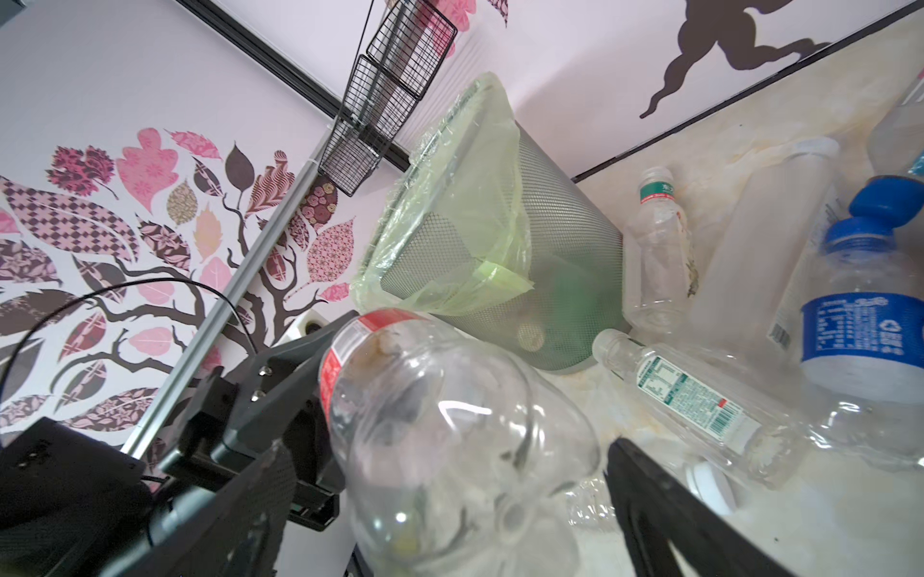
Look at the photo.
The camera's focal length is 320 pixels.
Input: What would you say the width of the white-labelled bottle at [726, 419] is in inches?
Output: 2.2 inches
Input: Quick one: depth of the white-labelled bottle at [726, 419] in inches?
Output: 8.7 inches
